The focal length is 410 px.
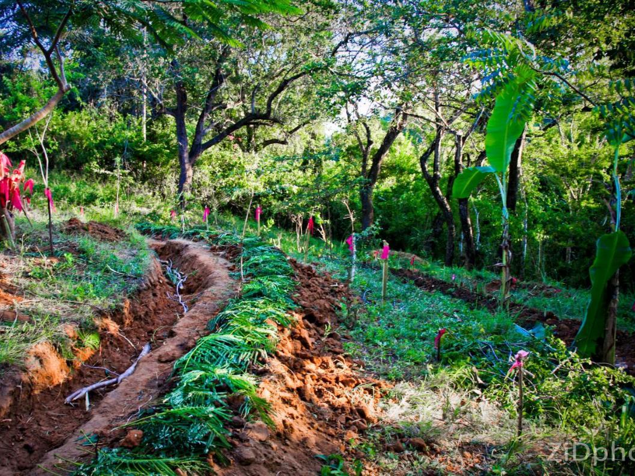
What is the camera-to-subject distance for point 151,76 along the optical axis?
1387 cm

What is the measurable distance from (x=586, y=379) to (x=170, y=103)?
18.1 meters

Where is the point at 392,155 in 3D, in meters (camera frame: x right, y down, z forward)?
(3.35, -3.67, 18.60)

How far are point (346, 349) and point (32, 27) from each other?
445 centimetres

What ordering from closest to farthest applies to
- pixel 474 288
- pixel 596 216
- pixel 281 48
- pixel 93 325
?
pixel 93 325 < pixel 474 288 < pixel 596 216 < pixel 281 48

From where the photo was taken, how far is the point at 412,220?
711 inches

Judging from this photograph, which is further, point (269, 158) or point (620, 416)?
point (269, 158)

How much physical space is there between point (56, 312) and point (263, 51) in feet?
34.9

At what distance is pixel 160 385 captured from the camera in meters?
3.15

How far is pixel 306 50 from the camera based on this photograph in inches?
470

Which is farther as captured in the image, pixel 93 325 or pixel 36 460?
pixel 93 325

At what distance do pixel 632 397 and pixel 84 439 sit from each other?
3611 millimetres

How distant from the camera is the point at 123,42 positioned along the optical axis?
459 cm

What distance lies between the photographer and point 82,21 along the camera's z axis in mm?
4014

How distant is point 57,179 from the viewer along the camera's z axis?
14186 mm

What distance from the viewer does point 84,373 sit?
3.63 meters

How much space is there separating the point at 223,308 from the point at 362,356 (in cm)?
159

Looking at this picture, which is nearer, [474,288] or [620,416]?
[620,416]

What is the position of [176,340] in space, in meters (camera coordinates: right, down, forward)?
(-1.34, 0.98, 3.93)

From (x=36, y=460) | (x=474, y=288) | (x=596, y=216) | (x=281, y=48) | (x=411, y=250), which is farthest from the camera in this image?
(x=411, y=250)

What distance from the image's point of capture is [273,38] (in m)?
12.3

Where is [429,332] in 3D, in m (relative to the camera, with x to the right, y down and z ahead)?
(1.28, 1.09, 4.78)

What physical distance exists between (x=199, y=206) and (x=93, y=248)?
23.9 feet
